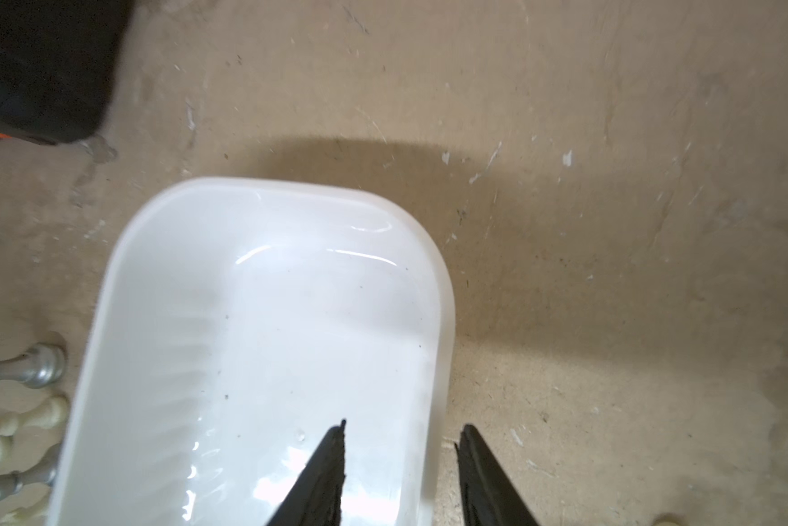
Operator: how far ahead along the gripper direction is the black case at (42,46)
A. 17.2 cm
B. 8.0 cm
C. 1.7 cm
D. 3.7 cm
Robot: A.
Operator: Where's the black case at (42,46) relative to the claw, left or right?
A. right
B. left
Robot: B.
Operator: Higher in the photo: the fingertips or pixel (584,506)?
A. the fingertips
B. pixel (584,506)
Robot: A.
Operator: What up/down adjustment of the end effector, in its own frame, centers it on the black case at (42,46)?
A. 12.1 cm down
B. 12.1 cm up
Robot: B.
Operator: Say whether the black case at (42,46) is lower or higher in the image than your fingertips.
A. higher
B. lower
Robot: A.
